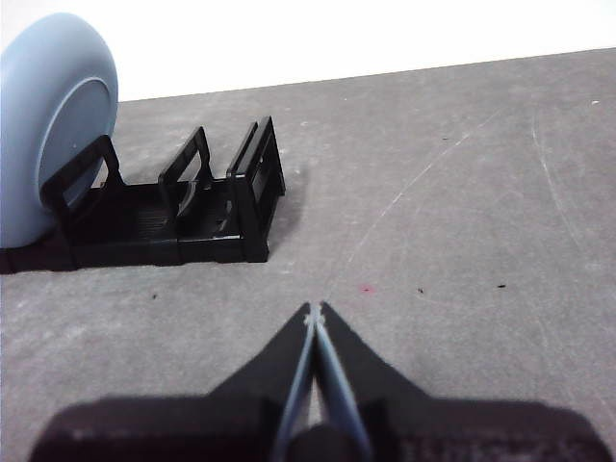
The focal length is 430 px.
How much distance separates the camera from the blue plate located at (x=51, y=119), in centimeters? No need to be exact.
31
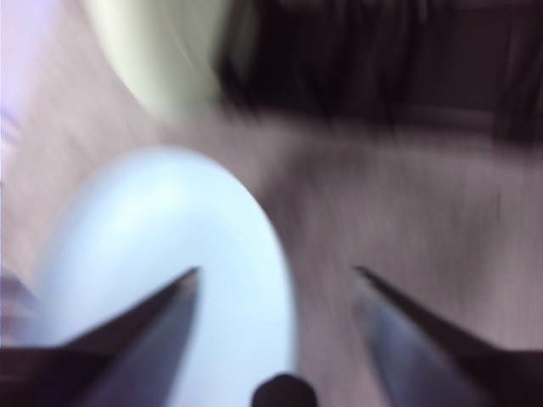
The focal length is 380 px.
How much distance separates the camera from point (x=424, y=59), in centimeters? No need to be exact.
30
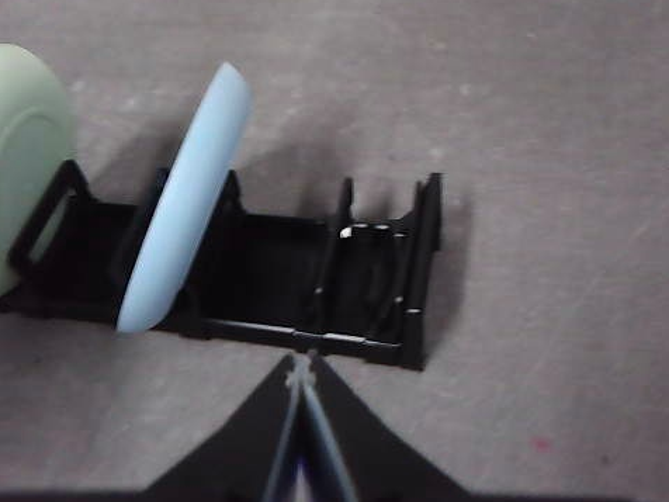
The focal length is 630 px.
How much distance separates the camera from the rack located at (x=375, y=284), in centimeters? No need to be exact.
49
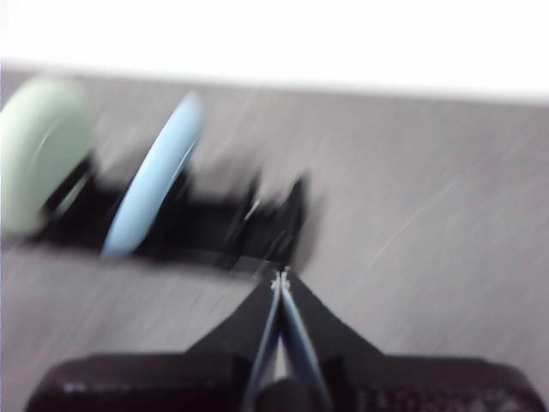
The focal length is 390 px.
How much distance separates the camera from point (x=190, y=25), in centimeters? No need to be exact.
80
